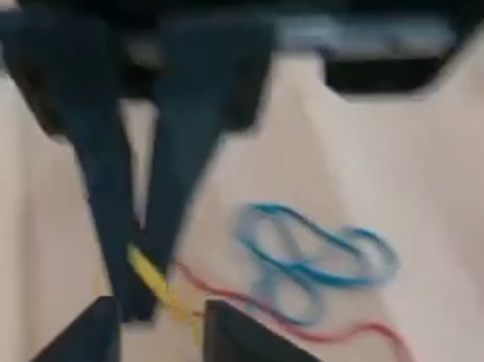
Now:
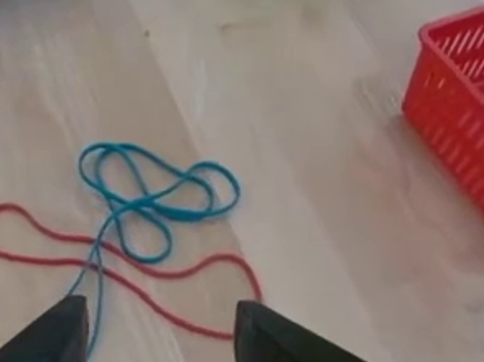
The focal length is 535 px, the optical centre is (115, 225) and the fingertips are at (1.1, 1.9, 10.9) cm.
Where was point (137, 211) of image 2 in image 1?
[289, 273]
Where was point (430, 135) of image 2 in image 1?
out of view
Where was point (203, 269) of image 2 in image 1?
[351, 336]
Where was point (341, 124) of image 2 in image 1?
out of view
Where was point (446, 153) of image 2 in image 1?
out of view
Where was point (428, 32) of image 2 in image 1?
out of view
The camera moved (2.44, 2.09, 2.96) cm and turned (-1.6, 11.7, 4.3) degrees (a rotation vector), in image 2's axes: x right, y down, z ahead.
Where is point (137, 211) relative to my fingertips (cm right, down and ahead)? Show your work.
In image 1: (289, 273)
Lens distortion: small
With the camera's turn undone = (289, 273) rotated by (1.6, -11.7, -4.3) degrees = (176, 248)
Disparity in x = 176 − 137 = 39 px
Pixels from centre = 176 − 115 = 61 px
Depth = (focal length × move right − pixels from centre × move ahead) ÷ disparity = (535 × 2.44 − 61 × 2.96) ÷ 39 = (1305.4 − 180.56) ÷ 39 = 1124.84 ÷ 39 = 28.8 cm
Right of the camera = (x − centre x) × depth ÷ focal length = (137 − 115) × 28.8 ÷ 535 = 1.2 cm
Down from the camera = (y − centre y) × depth ÷ focal length = (211 − 225) × 28.8 ÷ 535 = -0.8 cm
Offset = (right, down, depth) − fingertips = (1.2, -0.8, 28.8) − (1.1, 1.9, 10.9) = (0.1, -2.7, 17.9) cm
Between the fingers? no
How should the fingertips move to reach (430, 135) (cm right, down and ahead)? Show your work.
In image 1: out of view, so can't triangulate
Depth by eye ≈ 29.9 cm
Right of the camera ≈ 17.8 cm
Down from the camera ≈ -5.1 cm
Offset = (right, down, depth) − fingertips = (17.8, -5.1, 29.9) − (1.1, 1.9, 10.9) = (16.7, -7.0, 19.0) cm
Between the fingers? no
